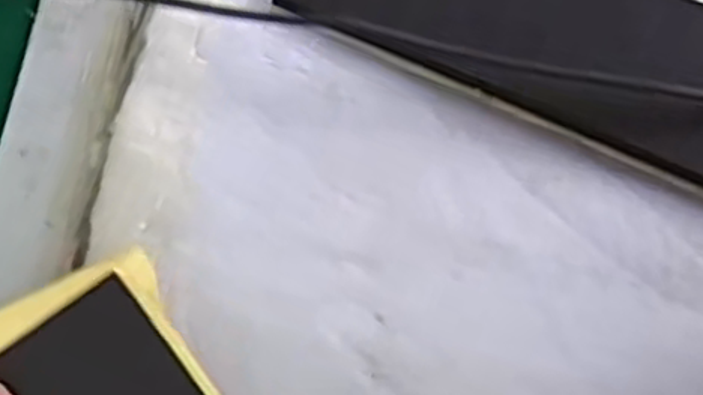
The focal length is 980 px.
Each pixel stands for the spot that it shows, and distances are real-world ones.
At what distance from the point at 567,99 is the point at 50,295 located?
24.9cm

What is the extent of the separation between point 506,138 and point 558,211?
0.125 ft

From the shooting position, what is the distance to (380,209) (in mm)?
409

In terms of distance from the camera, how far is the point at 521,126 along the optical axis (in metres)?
0.435

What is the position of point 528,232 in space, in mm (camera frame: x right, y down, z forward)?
(72, 15, 414)

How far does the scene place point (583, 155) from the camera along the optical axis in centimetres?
43.6

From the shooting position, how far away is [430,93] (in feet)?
1.419

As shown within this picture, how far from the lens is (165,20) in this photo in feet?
1.346

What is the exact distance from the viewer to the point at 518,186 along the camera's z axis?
0.423 m

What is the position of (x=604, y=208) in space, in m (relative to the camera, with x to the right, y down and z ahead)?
(0.105, 0.005, 0.424)

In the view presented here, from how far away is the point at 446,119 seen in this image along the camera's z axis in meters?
0.429

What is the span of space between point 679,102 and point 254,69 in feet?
0.595

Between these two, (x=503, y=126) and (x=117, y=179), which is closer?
(x=117, y=179)

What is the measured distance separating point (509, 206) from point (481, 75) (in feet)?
0.207

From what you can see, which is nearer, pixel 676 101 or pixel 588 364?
pixel 588 364

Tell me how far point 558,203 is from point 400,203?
0.218 ft

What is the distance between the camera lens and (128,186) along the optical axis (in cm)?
39.4

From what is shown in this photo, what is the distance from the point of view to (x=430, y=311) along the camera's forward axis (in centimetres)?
39.3

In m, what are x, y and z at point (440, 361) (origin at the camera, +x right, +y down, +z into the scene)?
(0.034, 0.064, 0.386)

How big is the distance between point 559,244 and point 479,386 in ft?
0.231
